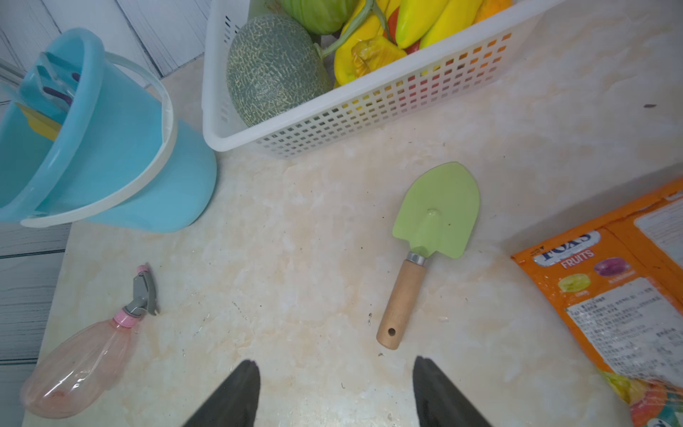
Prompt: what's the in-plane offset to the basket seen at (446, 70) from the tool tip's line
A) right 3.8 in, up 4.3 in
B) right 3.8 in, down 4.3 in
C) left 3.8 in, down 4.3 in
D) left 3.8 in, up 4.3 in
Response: A

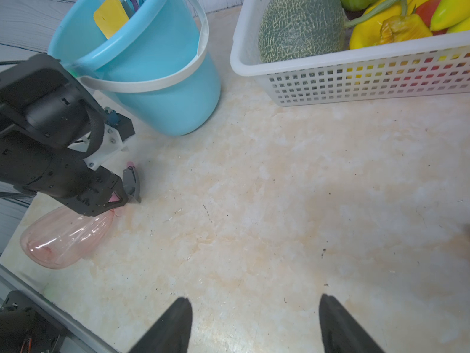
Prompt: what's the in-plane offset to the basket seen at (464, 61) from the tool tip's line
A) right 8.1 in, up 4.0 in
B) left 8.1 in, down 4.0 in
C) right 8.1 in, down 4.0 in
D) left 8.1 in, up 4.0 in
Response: A

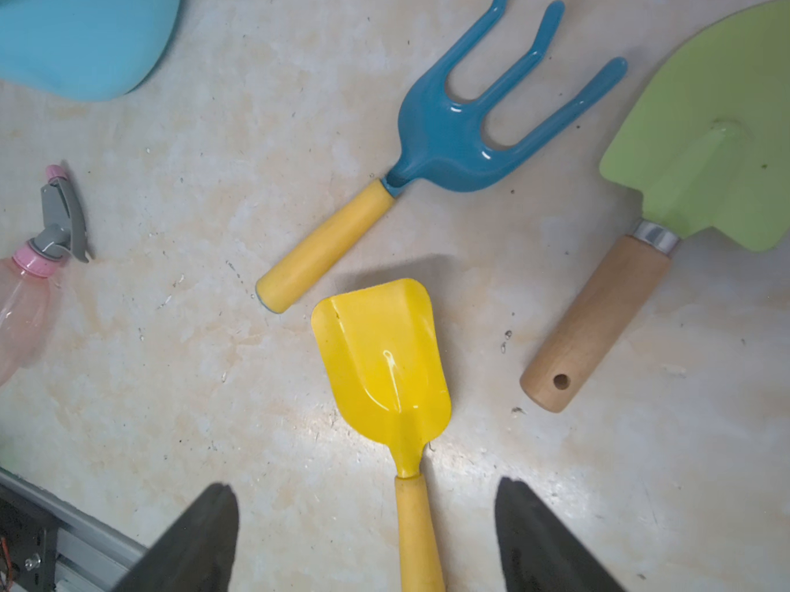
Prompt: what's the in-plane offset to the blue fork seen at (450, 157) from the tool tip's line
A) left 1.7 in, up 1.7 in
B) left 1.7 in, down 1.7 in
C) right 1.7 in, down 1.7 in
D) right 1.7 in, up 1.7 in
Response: D

